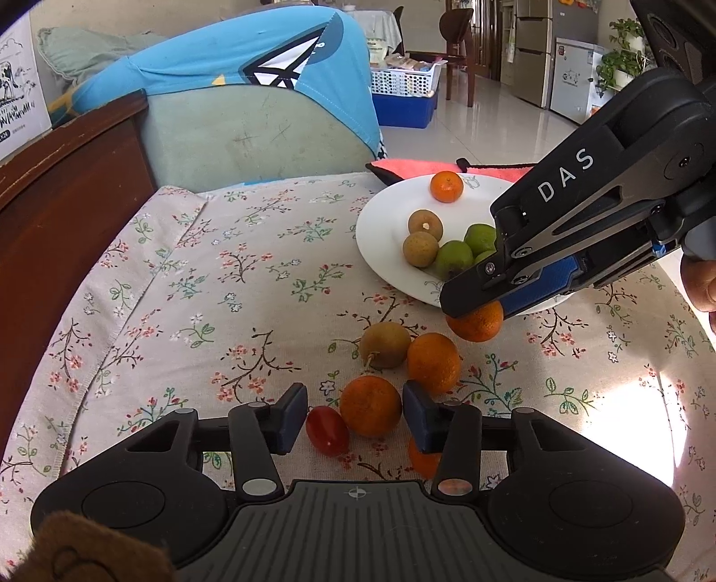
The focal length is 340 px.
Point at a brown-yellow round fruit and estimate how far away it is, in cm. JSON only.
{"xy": [386, 340], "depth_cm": 18.1}
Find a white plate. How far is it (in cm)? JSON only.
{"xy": [381, 229], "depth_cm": 28.1}
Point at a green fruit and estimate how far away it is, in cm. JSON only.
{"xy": [453, 259], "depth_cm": 22.3}
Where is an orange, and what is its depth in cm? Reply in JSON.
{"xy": [371, 407], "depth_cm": 15.1}
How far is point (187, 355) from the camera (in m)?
0.208
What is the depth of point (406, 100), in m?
1.488
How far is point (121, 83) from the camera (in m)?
0.282
